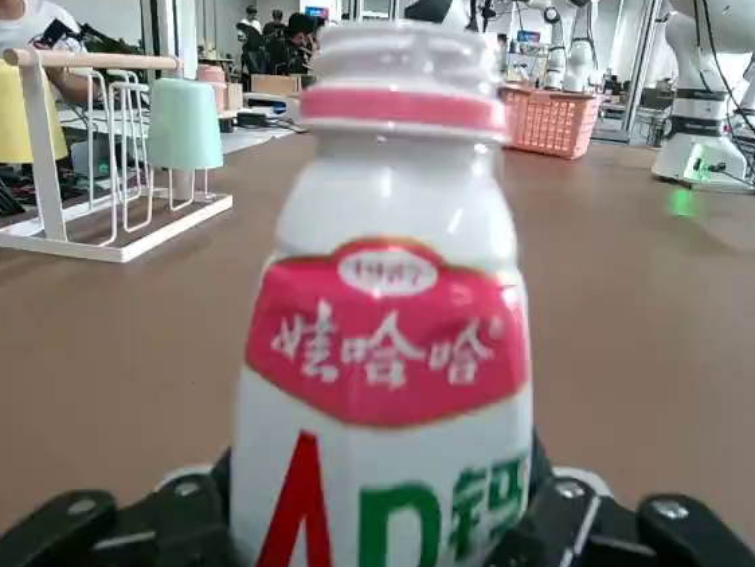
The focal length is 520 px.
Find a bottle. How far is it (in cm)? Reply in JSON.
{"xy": [394, 320], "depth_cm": 7.5}
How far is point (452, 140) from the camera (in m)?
0.085
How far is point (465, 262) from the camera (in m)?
0.081
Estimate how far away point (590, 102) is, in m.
1.385
